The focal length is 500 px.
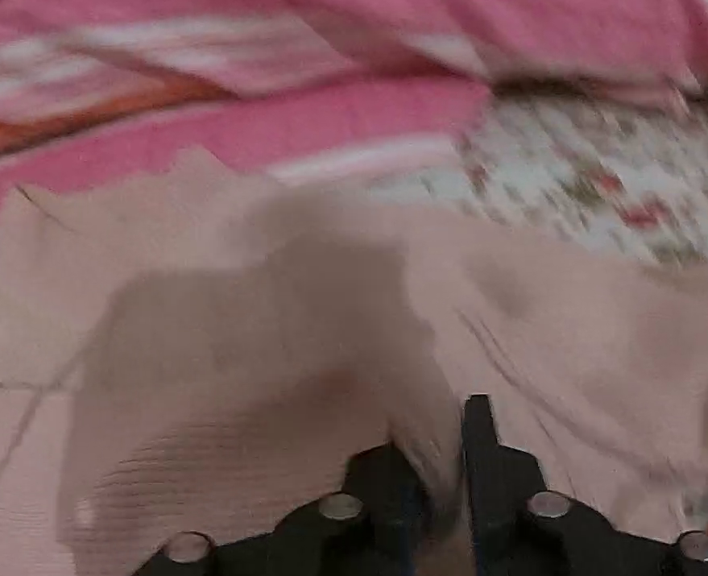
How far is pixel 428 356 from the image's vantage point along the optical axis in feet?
0.534

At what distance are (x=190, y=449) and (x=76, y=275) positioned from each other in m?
0.114

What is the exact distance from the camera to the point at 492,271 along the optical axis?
0.635 feet

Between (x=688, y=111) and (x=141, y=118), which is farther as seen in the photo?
(x=688, y=111)

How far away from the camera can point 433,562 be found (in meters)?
0.109

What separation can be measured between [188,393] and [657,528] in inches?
5.95

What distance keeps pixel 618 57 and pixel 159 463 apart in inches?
13.25

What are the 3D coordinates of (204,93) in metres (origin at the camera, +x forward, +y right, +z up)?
(0.280, -0.096, 0.118)

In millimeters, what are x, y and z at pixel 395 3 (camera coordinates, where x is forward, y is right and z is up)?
(240, 17, 156)

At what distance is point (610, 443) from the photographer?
0.414 feet

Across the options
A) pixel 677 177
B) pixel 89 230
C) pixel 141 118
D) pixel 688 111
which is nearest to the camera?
pixel 89 230

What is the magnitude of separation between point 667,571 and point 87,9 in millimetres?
336

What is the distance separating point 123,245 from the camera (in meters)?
0.213

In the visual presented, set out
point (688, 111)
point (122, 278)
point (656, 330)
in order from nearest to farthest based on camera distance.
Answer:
point (656, 330), point (122, 278), point (688, 111)

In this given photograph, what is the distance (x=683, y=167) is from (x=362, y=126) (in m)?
0.207

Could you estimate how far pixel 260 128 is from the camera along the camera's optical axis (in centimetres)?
27.4

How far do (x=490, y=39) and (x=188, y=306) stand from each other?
22.1 centimetres

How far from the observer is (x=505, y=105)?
31.9cm

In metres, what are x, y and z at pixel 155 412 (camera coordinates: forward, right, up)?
(0.154, -0.068, -0.041)

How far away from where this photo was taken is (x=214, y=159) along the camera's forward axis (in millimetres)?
244

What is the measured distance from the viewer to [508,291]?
0.607 feet

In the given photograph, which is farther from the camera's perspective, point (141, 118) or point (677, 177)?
point (141, 118)

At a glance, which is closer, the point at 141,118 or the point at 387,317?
the point at 387,317
